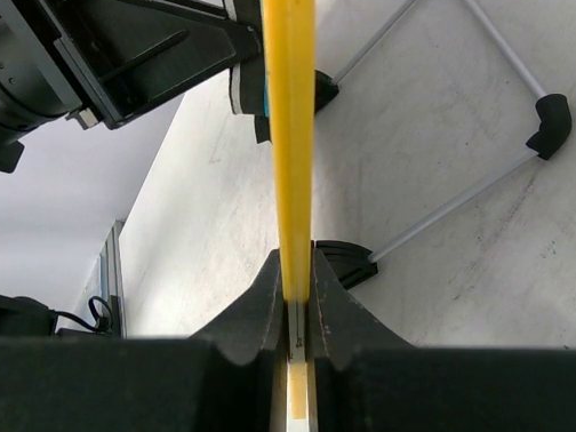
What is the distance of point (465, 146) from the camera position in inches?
8.05

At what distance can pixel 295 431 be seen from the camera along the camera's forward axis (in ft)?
0.802

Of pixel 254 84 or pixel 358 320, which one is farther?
pixel 254 84

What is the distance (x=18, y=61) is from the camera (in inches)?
9.25

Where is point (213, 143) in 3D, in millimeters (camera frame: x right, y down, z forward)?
(-85, -83, 511)

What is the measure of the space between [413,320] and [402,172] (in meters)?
0.079

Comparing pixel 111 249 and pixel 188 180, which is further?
pixel 111 249

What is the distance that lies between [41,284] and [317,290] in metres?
0.849

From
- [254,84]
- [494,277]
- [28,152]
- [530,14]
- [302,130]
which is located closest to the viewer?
[302,130]

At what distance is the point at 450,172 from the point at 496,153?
0.077 ft

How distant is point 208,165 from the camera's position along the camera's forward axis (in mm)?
498

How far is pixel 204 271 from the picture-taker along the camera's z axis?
419mm

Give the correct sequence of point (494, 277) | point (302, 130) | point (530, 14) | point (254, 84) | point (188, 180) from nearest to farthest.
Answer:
point (302, 130) < point (494, 277) < point (530, 14) < point (254, 84) < point (188, 180)

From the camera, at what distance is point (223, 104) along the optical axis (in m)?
0.522

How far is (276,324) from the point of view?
86mm

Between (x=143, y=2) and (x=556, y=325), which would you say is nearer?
(x=556, y=325)

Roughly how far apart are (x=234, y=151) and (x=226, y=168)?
1.9 cm

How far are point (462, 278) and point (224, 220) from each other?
0.872 feet

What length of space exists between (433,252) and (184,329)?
0.912ft

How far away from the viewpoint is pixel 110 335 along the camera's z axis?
1.844 feet

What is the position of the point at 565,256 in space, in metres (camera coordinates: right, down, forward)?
(0.098, 0.014, 0.154)

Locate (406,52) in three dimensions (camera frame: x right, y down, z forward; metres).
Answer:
(0.071, -0.098, 0.263)

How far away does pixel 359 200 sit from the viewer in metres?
0.258
